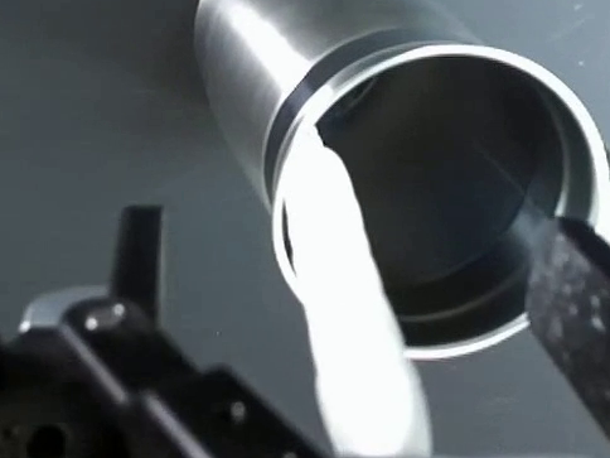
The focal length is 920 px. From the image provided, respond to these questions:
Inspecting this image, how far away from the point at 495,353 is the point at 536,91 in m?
0.319

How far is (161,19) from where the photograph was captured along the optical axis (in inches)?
16.98

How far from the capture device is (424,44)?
0.740 ft

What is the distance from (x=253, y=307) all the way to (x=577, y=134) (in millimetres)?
289

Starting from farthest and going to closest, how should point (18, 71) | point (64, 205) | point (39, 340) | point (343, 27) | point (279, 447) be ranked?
point (64, 205) → point (18, 71) → point (343, 27) → point (39, 340) → point (279, 447)

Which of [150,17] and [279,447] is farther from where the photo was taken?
[150,17]

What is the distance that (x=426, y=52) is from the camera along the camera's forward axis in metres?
0.218

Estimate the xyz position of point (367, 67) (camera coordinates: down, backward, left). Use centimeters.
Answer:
(-3.9, -22.2, -1.5)

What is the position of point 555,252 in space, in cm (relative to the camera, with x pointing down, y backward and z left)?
(0.4, -16.5, -4.2)

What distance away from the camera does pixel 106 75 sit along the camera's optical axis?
437mm

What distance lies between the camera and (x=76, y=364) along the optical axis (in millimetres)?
112

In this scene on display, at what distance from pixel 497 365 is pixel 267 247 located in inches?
6.06

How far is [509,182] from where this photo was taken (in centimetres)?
29.3

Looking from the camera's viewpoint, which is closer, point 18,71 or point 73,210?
point 18,71

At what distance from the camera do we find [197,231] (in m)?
0.479

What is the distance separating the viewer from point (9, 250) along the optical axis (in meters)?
0.465

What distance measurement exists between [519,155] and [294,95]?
0.252ft
